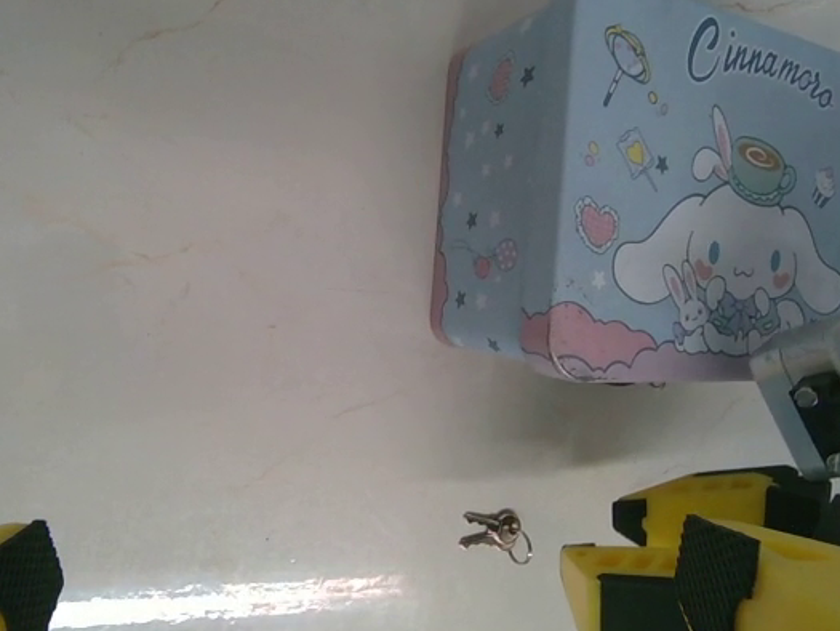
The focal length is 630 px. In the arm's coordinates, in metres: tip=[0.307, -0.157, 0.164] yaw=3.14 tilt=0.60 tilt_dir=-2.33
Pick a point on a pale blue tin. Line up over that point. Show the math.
Pale blue tin: pixel (640, 194)
Going straight down, the gripper lands at: (193, 400)
Gap right in the picture ≈ 0.134 m
Gap up in the picture ≈ 0.068 m
Picture right, in the arm's axes = (cos(yaw), sin(yaw)) = (cos(3.14), sin(3.14)) = (-1.000, 0.002)
Picture up, in the arm's axes = (-sin(yaw), cos(yaw)) = (-0.002, -1.000)
Move = gap right × picture right + gap up × picture up = 0.134 × (-1.000, 0.002) + 0.068 × (-0.002, -1.000) = (-0.134, -0.068) m
Goal = tip + move = (0.307, -0.157) + (-0.134, -0.068) = (0.173, -0.225) m
Distance to move = √((-0.134)² + (-0.068)²) = 0.150 m
Lined up before moving (within 0.02 m)? 0.150 ≥ 0.02, so no
